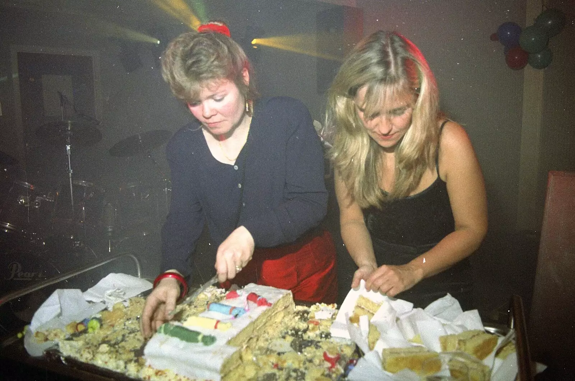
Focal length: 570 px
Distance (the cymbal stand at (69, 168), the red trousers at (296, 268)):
2.13 metres.
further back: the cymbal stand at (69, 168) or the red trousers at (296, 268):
The cymbal stand.
